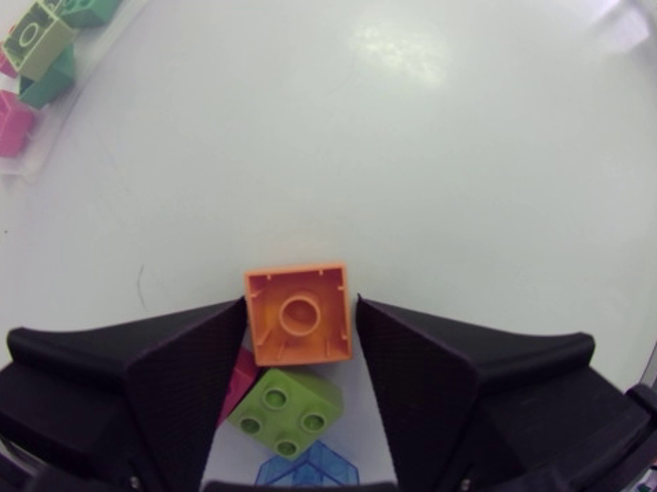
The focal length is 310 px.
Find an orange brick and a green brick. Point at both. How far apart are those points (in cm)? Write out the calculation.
Orange brick: at (296, 294), depth ≈ 9.6 cm
Green brick: at (290, 407), depth ≈ 9.4 cm
Gap in the image plane ≈ 4.1 cm
Depth gap = 9.6 − 9.4 = 0.2 cm
Total distance = √(gap in the image plane² + depth gap²) = √(4.1² + 0.2²) = 4.1 cm
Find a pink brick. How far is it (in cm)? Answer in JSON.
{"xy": [245, 373], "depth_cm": 9.9}
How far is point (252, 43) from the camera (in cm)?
12.2
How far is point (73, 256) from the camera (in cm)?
12.5
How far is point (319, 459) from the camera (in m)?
0.096
